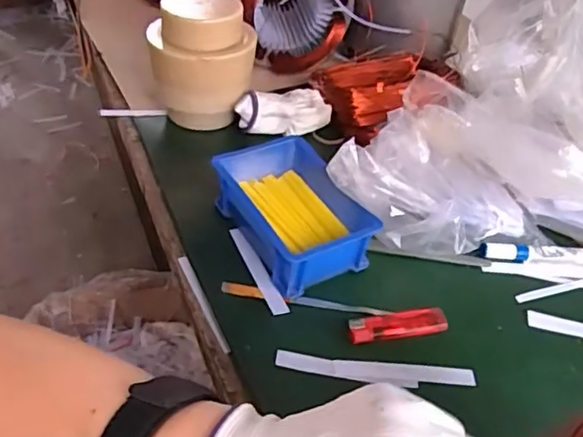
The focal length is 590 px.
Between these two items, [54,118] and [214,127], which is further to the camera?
[54,118]

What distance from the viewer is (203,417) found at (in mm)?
241

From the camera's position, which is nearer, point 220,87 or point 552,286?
point 552,286

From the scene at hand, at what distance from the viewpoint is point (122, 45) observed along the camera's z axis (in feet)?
2.606

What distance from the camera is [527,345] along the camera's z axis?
50.5cm

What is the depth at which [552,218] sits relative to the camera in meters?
0.602

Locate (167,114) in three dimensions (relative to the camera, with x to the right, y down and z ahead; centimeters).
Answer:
(-14.6, -12.1, 69.2)

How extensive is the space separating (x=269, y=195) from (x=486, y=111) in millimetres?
249

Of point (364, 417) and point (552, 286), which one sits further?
point (552, 286)

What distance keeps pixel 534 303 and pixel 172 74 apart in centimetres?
42.1

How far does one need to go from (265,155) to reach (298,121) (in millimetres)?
107

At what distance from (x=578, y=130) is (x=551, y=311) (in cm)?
20.6

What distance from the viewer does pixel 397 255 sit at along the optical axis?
564mm

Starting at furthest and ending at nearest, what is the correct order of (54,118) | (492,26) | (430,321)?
(54,118), (492,26), (430,321)

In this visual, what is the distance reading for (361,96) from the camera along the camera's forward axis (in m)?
0.686

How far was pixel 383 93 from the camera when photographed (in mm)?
688

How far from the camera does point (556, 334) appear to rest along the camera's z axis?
1.686 ft

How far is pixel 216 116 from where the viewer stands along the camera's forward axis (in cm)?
66.7

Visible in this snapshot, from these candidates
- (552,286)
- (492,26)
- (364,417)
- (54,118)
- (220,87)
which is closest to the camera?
(364,417)

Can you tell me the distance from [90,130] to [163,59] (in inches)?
64.32

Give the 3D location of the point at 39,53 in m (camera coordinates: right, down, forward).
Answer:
(-1.010, -0.656, 2.355)

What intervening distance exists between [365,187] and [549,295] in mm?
194

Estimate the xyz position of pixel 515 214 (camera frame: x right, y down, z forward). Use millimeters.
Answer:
(225, -3, 603)
